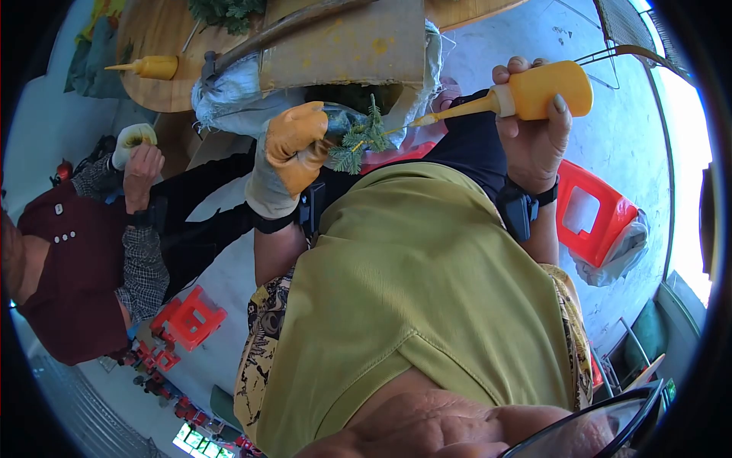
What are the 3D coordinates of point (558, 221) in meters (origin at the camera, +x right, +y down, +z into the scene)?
(0.907, 0.000, 0.776)

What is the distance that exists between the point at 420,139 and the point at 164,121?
1.96 metres

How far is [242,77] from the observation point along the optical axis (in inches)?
10.94

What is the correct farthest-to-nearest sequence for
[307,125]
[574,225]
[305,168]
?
1. [574,225]
2. [305,168]
3. [307,125]

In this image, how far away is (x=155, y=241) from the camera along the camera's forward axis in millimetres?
325

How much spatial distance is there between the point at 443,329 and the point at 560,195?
106.3 centimetres

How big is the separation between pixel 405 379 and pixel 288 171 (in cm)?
20.0

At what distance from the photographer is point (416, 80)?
9.11 inches

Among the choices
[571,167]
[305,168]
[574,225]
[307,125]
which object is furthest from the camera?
[574,225]

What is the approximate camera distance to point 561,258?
1.00m

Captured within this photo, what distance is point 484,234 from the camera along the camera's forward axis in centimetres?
22.2

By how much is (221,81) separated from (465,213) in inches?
16.40

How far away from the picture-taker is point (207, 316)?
164.9cm

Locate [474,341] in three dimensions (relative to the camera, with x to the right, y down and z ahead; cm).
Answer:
(9.1, 9.4, 15.0)

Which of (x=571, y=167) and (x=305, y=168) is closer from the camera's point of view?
(x=305, y=168)

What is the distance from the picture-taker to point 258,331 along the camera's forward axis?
0.22 metres

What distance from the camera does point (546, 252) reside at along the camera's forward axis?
243mm

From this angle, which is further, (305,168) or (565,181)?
(565,181)

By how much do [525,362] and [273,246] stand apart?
0.32 m

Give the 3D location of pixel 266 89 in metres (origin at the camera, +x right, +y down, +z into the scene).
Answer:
(-0.129, -0.185, 0.275)

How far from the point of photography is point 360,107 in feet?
1.84

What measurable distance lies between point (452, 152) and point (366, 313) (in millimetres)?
404
